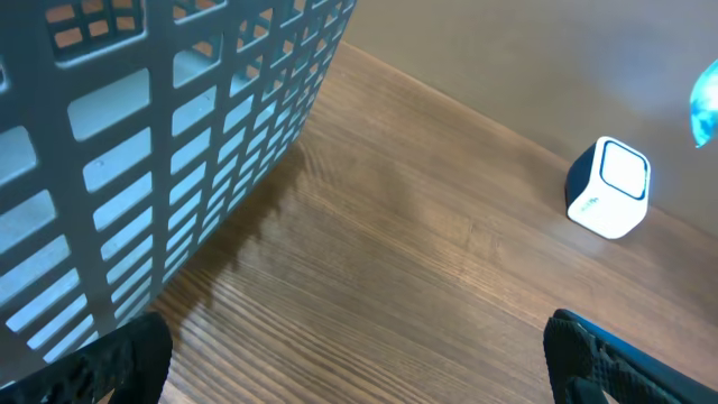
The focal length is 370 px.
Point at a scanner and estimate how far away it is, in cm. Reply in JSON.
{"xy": [608, 187], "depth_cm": 49.1}
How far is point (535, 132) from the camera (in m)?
0.638
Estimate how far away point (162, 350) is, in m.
0.090
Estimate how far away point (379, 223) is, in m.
0.395
